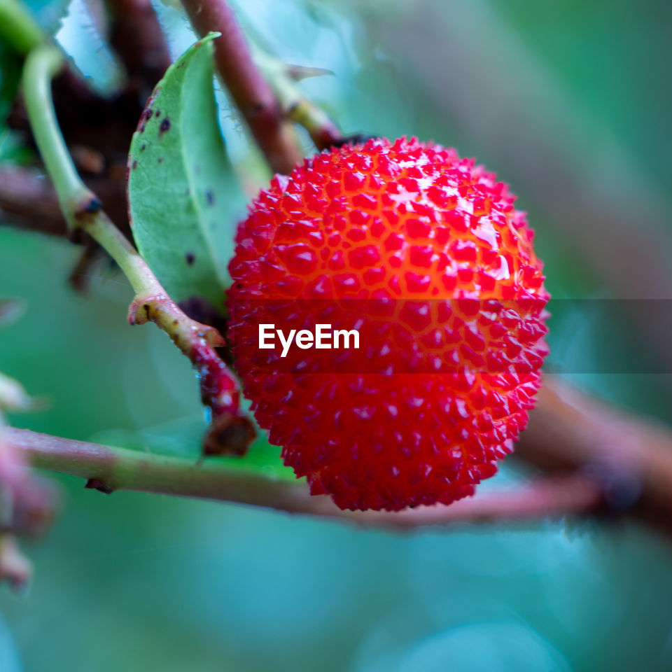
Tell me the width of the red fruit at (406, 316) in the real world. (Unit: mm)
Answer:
18 millimeters
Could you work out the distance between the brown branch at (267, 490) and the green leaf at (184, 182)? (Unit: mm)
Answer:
22 millimeters
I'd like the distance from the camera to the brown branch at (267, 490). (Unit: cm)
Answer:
7.1 centimeters
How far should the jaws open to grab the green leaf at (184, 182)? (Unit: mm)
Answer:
7 millimeters
